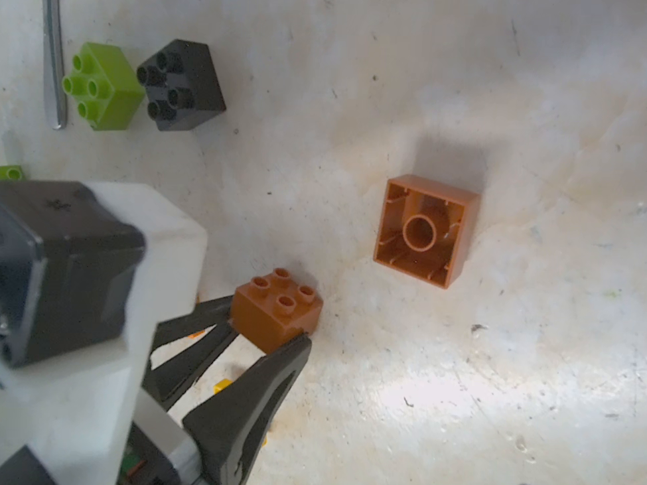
The black brick at (184, 84) has a depth from the camera of 8.4in.
The range from the camera to the point at (113, 120) is 10.3in.
In this image, the point at (247, 65) is behind the point at (66, 298) by roughly 4.6in.
The point at (348, 163) lies at roughly 7.7in from the camera.
The point at (454, 161) sits 6.7in from the camera.
